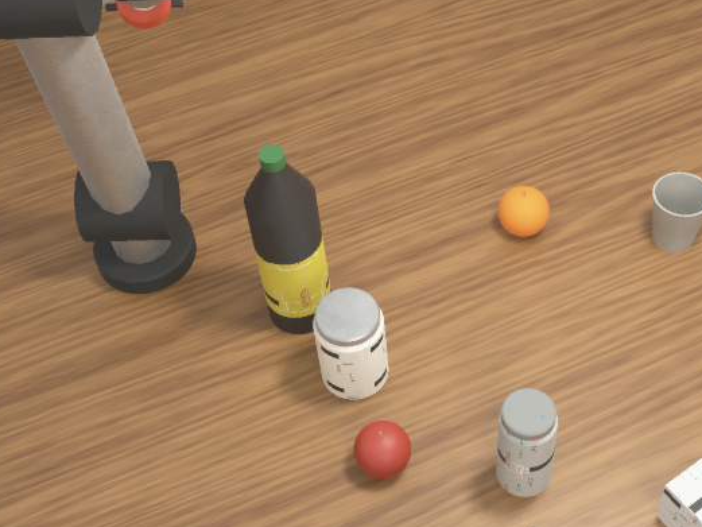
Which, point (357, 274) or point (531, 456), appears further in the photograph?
point (357, 274)

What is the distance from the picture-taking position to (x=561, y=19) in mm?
1920

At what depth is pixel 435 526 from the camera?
4.580 feet

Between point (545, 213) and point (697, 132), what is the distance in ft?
1.019

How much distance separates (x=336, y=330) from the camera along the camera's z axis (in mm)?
1412

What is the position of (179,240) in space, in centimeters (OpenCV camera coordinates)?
(-24.1, -3.2, 164.9)

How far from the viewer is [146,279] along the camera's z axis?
1614 mm

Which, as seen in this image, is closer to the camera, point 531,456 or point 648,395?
point 531,456

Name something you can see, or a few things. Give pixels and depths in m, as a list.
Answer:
- bottle [287, 241]: 1.420 m
- jar [351, 343]: 1.406 m
- box [699, 507]: 1.299 m
- cup [679, 200]: 1.609 m

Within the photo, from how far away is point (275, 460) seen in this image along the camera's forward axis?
57.73 inches

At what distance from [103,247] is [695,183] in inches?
32.48

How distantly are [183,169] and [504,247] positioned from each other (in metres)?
0.505

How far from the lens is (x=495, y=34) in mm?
1910

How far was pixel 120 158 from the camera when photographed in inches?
56.95

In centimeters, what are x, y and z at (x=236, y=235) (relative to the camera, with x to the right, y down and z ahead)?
(-16.6, -4.1, 169.3)

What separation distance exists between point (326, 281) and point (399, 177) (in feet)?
0.890

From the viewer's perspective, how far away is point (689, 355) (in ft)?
4.959

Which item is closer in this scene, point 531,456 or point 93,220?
point 531,456
